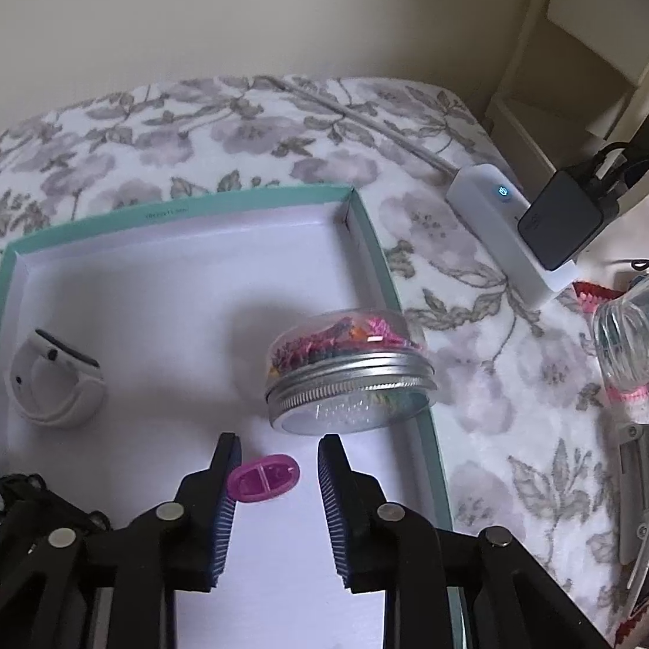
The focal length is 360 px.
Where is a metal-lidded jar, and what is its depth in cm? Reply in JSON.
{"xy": [352, 371], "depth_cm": 11.7}
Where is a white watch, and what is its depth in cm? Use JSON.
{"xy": [85, 400], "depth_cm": 15.8}
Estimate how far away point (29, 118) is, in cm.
29.6
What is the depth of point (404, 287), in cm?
20.8
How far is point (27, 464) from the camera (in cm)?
15.9
